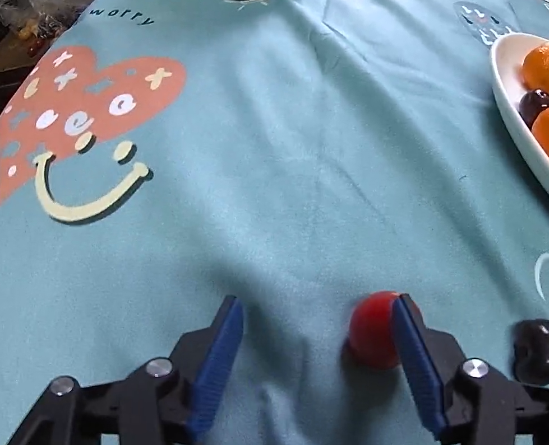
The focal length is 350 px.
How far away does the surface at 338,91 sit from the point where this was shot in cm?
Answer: 20
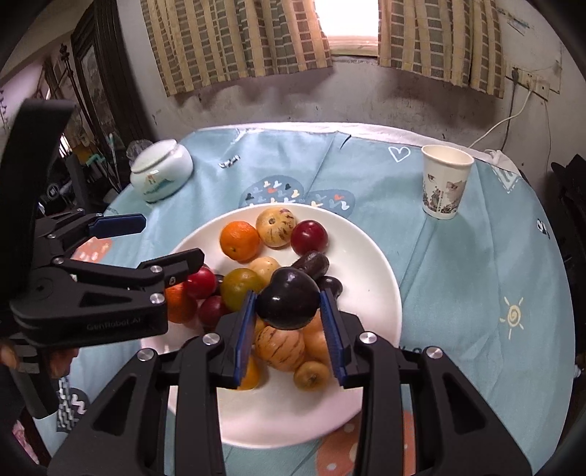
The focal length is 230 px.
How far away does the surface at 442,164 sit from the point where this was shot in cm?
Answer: 20
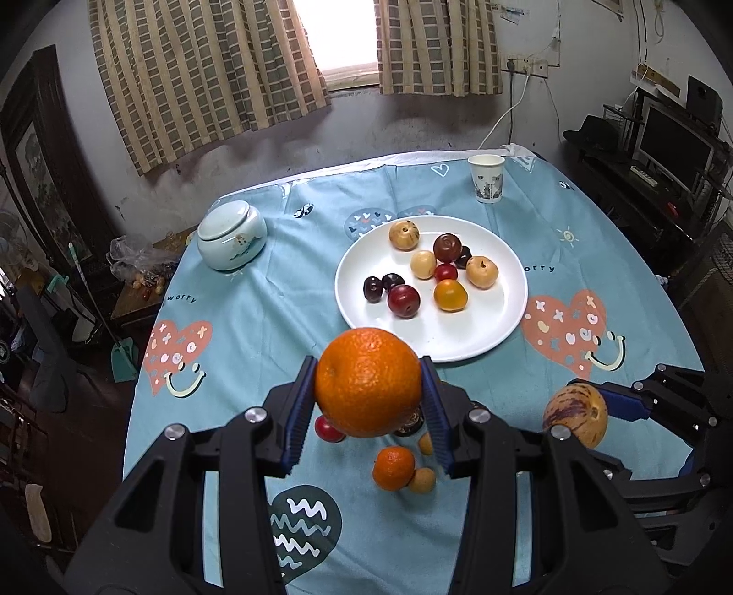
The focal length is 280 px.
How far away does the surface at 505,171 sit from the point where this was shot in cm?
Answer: 54
